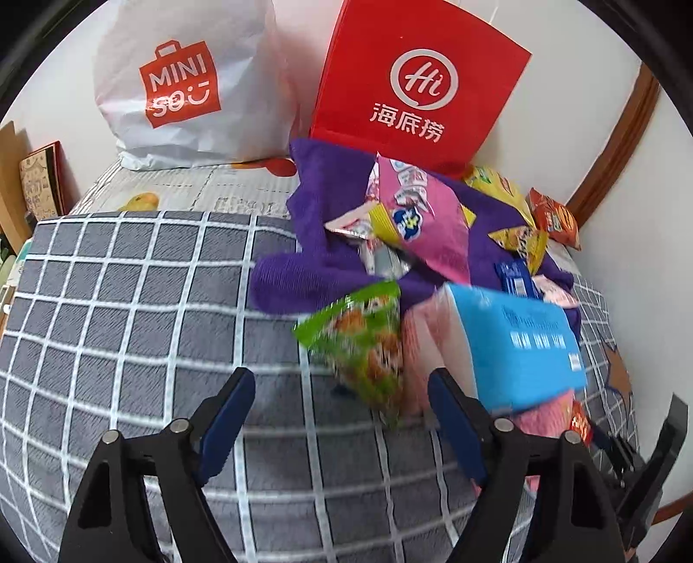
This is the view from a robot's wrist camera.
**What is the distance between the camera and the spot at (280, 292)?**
0.162 meters

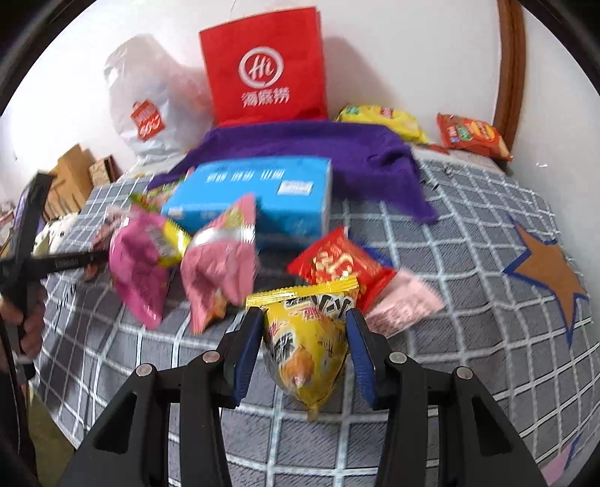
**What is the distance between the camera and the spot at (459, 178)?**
0.282 meters

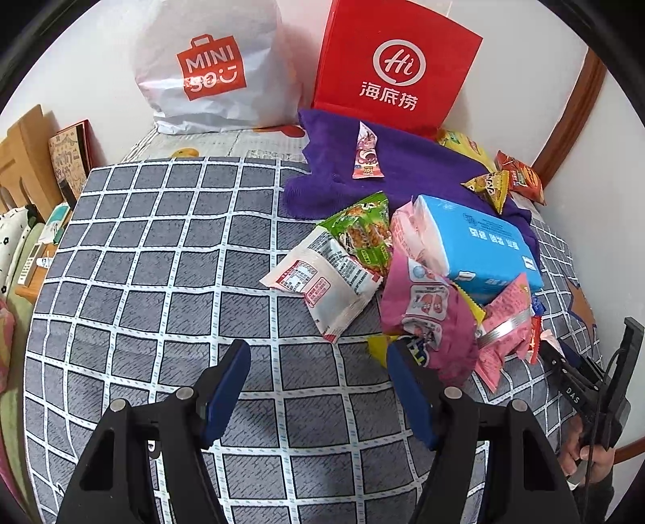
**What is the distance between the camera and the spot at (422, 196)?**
0.204 meters

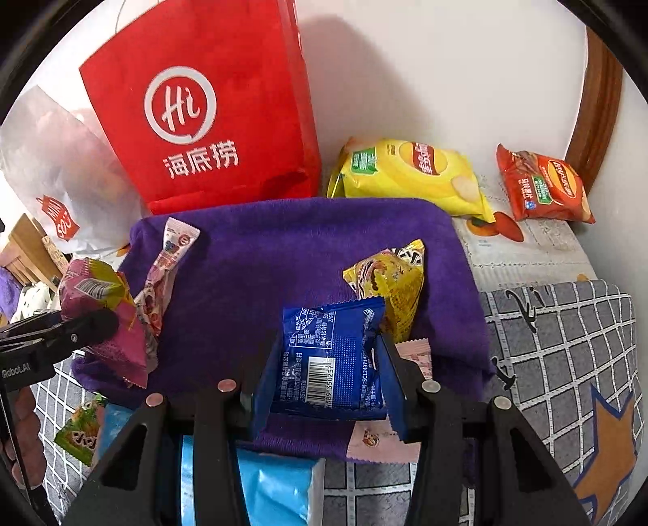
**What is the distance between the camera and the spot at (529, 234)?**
0.239 meters

